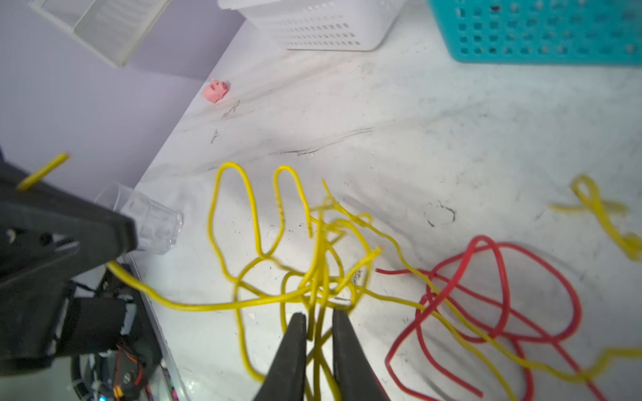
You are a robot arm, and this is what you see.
In the actual world, point 449,175 is how far from point 238,332? Answer in a sentence.
That's roughly 24.2 centimeters.

Estimate depth: point 159,102. Tell me briefly.
50.8 centimeters from the camera.

please estimate depth for point 300,19
Tell me briefly.
Close to 27.3 centimeters.

How far is point 162,41 from point 300,19? Tell me briefly.
About 38.2 centimeters apart.

need distance point 514,204 to point 519,376
Tell me briefly.
Somewhere around 9.8 centimeters.

point 519,376 vs point 238,332, which is further away
Answer in a sentence.
That's point 238,332.

